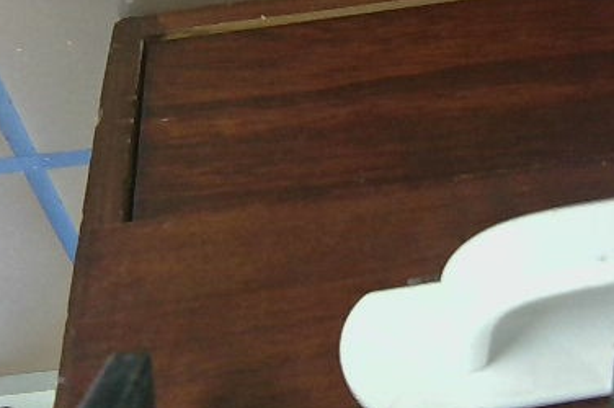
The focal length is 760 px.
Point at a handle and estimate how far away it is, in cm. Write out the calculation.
Pixel: (609, 301)
Edges: (578, 206), (609, 393)
Span in the image = sqrt((609 - 578)**2 + (393 - 206)**2) = 190 px
Actual span ~ 3.9 cm
Depth = focal length * actual span / span in the image = 760 * 3.9 / 190 = 15.6 cm
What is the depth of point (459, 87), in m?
0.246
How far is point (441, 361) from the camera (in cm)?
16.2
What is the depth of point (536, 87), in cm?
24.3
